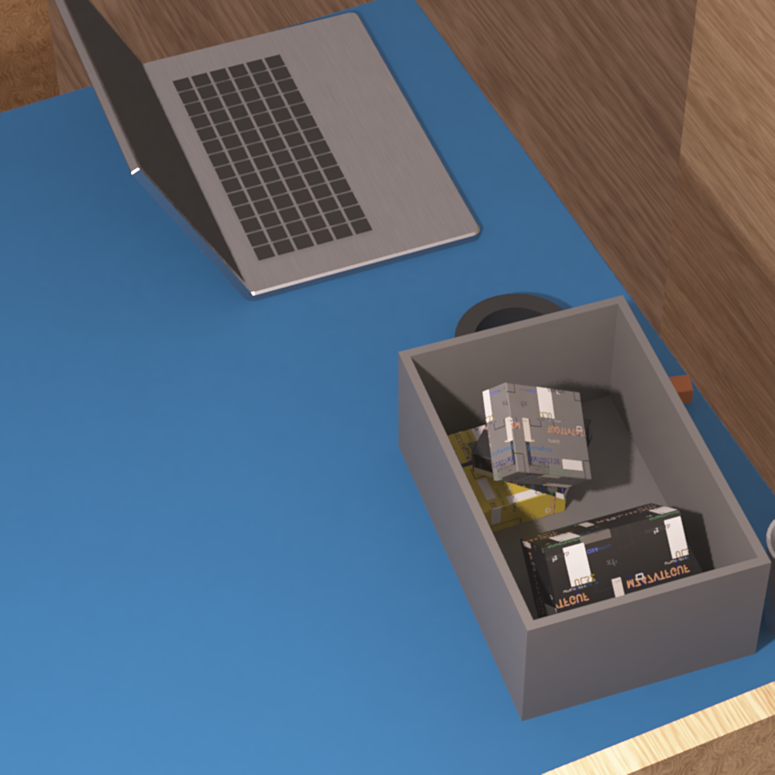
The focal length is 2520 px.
Any idea how far the box located at (x=605, y=558) is from the laptop located at (x=277, y=150)? Round it.
=> Approximately 0.6 m.
I need to know which is nearer the camera, the laptop located at (x=277, y=150) or the box located at (x=605, y=558).
=> The box.
Can you estimate how far the block located at (x=683, y=387) is from point (x=718, y=765)? Round it.
=> Approximately 0.8 m.
